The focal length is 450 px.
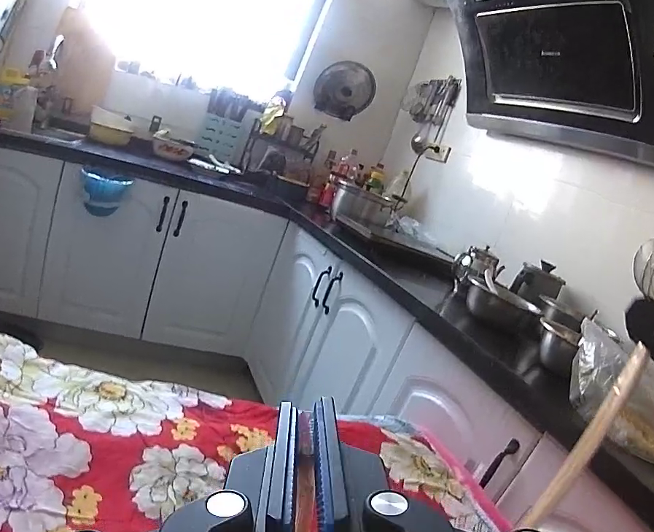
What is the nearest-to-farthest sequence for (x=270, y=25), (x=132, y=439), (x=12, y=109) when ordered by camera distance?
(x=132, y=439) < (x=12, y=109) < (x=270, y=25)

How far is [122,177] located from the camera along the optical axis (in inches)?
53.45

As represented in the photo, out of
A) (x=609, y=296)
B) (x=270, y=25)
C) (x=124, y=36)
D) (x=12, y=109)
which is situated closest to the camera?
(x=609, y=296)

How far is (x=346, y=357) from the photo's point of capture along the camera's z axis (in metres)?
1.129

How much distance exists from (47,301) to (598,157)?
190.5cm

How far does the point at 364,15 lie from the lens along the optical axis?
2038mm

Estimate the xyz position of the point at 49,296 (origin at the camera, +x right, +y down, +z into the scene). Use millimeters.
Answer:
(-984, 89, 1386)

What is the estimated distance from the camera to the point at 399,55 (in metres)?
2.152

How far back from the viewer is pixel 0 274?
50.40 inches

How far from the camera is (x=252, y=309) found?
5.588 feet

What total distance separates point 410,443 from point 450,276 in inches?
29.61

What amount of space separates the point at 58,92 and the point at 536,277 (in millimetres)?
1915

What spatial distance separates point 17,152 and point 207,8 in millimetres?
1155

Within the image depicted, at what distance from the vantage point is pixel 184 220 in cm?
149.0

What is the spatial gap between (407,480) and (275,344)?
40.88 inches

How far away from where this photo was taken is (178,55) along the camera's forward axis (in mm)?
1845

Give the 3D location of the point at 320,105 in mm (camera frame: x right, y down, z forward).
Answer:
(-24, -777, 2084)

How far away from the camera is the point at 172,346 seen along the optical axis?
1.641 metres

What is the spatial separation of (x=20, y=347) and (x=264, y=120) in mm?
1697

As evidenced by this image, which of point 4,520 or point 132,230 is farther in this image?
point 132,230

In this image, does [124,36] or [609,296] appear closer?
[609,296]

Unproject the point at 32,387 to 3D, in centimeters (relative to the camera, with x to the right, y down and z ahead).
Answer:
(-33.0, 12.9, 41.3)
